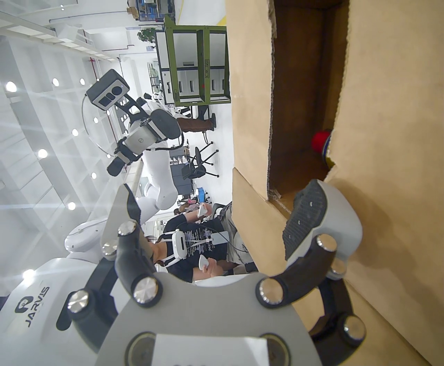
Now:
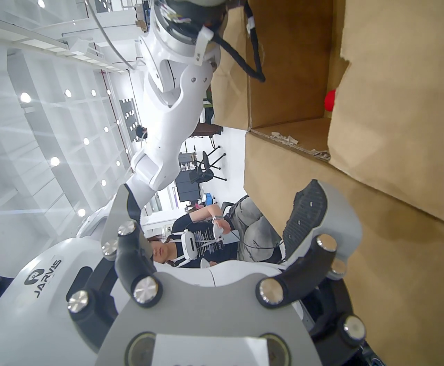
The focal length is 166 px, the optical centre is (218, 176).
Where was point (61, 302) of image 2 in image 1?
[52, 329]
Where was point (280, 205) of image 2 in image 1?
[262, 249]
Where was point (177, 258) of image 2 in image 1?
[166, 257]
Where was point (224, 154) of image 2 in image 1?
[217, 150]
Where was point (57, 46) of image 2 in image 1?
[44, 33]
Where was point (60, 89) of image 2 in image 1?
[48, 78]
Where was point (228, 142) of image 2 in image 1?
[220, 138]
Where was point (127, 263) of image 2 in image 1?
on the gripper
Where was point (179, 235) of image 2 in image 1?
[170, 235]
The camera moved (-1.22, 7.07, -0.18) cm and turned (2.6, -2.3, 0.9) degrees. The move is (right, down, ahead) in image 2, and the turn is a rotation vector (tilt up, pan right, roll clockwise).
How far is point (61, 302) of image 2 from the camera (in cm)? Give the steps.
Match in image 1: (52, 329)
Lens distortion: too large to triangulate
Estimated depth ≈ 24.3 cm
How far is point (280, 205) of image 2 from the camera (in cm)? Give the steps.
Match in image 1: (262, 249)
Lens distortion: small
With the camera's turn undone = (262, 249) rotated by (-2.6, 2.3, -0.9) degrees = (271, 258)
Parallax in y = 258 - 205 = 53 px
Pixels from centre = 258 - 176 = 82 px
Depth = (focal length · move down - pixels from centre · move ahead) / parallax = (166 · 7.07 - 82 · (-0.18)) / 53 = (1173.62 - (-14.76)) / 53 = 1188.38 / 53 = 22.4 cm
